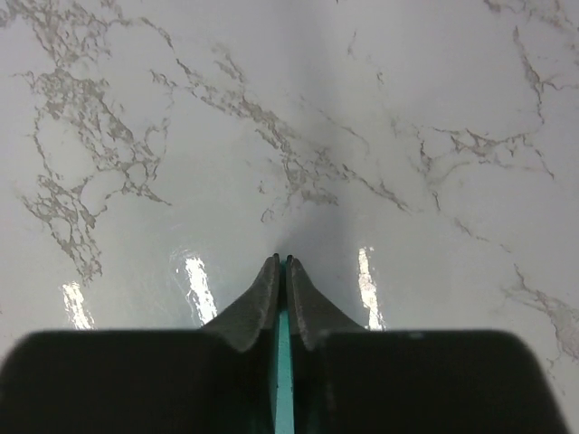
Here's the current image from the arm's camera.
Q1. How far does the point at (145,145) lie from the point of view of this shot?
A1. 15.1 centimeters

Q2. I want to know how far the point at (568,202) is from the camera.
A2. 14.2 centimeters

Q3. What's the spatial distance between the point at (469,24) and the point at (434,169)?
A3. 5.7 centimeters

Q4. Distance of the point at (232,264) from the lens?
A4. 15.5 centimeters

Q5. dist the point at (145,145) to the point at (568,202)?
A5. 17.7 centimeters

Q6. Would you say the point at (571,122) sits under 29 centimeters away from the camera? (yes/no)
A6. yes

Q7. Checking: how far is the point at (377,188) from the point at (571,122)?
A7. 7.9 centimeters

